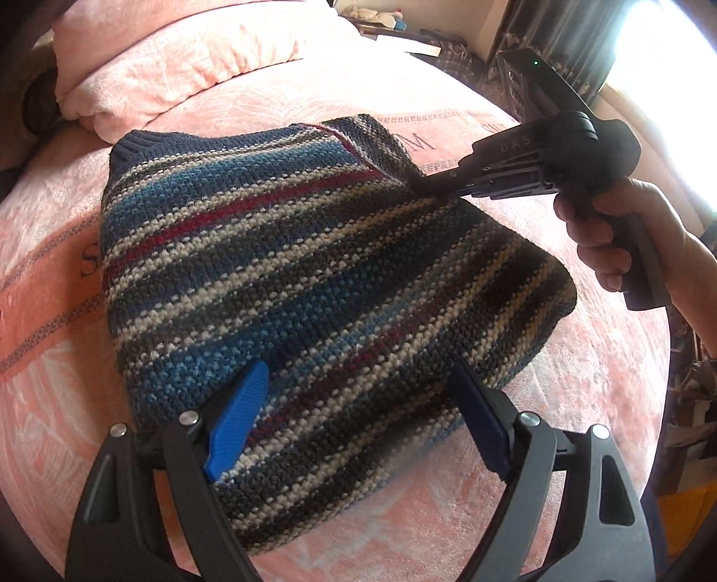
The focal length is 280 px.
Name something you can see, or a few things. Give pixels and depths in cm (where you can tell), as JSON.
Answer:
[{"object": "pink bed blanket", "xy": [583, 402], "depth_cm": 17.9}, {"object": "striped knitted sweater", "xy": [314, 287]}]

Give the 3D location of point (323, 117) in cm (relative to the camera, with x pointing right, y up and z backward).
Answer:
(-4.8, 22.7, -30.2)

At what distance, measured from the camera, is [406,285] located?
14.4cm

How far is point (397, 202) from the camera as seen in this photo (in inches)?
6.83

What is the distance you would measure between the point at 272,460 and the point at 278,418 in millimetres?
18

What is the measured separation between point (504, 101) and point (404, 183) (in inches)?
94.49

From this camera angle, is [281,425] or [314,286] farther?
[314,286]

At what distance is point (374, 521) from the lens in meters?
0.120

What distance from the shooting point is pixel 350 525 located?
116 mm

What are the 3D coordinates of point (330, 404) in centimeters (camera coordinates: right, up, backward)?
(-1.3, -4.6, -10.7)

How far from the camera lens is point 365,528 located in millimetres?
116

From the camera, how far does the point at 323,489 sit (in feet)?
0.300

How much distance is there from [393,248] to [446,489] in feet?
0.506

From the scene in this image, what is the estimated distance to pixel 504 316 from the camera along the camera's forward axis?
14.5 cm

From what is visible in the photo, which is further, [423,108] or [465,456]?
[423,108]

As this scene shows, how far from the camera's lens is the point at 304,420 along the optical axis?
0.336ft

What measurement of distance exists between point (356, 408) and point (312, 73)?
544 millimetres
